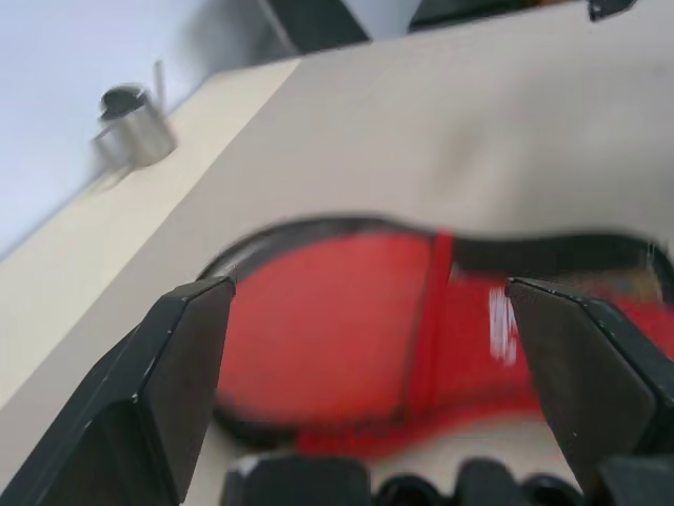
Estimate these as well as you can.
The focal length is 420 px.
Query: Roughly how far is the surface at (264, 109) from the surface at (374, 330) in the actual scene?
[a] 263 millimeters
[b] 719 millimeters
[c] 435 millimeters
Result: [c]
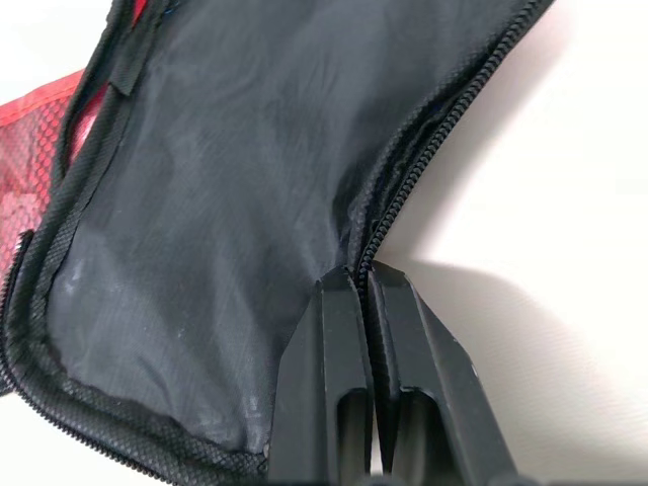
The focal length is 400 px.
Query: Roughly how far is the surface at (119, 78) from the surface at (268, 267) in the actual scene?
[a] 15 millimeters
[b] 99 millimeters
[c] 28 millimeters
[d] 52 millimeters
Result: [b]
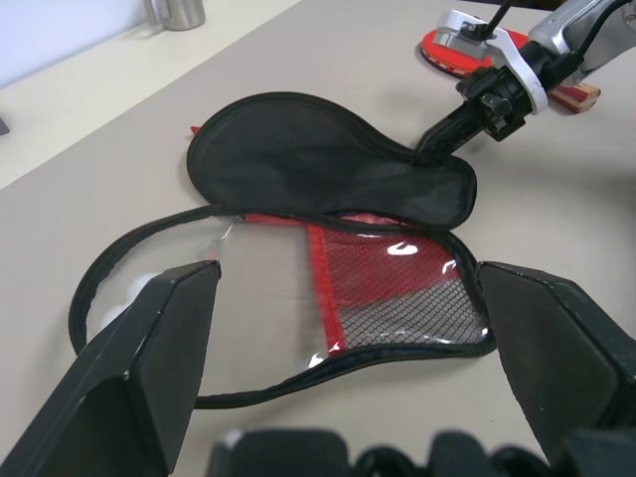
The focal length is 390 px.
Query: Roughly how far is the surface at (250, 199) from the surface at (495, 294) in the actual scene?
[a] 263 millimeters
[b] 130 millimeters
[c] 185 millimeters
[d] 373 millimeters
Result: [a]
